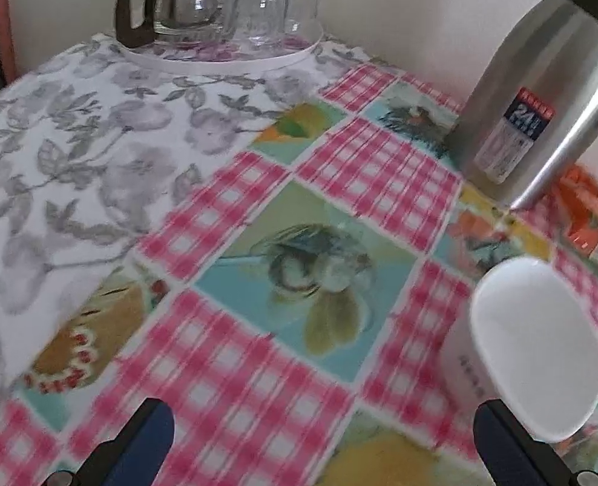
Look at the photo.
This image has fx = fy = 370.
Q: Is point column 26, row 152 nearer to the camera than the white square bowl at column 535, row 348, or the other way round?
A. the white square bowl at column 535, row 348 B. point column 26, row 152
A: A
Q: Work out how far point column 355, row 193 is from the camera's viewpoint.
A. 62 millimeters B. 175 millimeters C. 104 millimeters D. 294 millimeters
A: D
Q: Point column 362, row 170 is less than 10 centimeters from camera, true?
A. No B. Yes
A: A
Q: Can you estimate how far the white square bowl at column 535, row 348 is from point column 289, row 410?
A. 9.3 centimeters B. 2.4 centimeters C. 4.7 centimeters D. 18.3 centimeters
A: D
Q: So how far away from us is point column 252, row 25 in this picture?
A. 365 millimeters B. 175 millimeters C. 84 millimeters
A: A
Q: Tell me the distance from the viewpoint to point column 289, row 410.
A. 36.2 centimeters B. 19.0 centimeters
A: B
